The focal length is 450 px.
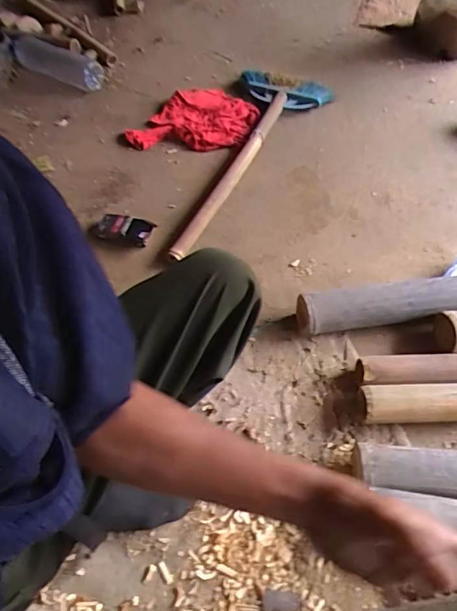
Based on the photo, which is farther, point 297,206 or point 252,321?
point 297,206

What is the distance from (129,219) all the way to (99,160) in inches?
9.45

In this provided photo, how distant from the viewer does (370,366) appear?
0.75 m

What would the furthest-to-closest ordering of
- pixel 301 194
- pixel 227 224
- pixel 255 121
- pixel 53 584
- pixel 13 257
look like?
pixel 255 121 > pixel 301 194 > pixel 227 224 > pixel 53 584 > pixel 13 257

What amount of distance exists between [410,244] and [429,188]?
202mm

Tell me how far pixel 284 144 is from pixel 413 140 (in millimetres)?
361

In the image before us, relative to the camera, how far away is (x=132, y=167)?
107.3cm

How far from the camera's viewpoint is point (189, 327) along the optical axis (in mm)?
503

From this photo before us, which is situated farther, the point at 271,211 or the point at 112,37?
the point at 112,37

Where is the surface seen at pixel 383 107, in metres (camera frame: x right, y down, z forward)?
(0.425, -0.541, 1.241)

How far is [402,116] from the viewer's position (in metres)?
1.25

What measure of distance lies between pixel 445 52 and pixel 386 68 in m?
0.20

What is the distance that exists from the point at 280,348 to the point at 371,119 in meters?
0.76

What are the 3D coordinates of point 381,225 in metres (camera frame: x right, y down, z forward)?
(0.343, -0.179, 1.015)

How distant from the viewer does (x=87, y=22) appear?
142.8 centimetres

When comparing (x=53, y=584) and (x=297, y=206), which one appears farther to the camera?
(x=297, y=206)

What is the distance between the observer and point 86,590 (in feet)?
2.01

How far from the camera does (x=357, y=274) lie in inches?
37.11

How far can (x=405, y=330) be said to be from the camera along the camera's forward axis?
86.0cm

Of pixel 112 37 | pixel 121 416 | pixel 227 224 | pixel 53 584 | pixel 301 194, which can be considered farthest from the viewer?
pixel 112 37

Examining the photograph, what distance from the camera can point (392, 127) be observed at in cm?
122.9

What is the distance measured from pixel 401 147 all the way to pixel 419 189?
171mm

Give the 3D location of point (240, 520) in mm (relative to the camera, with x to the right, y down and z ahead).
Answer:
(18, 315, 663)
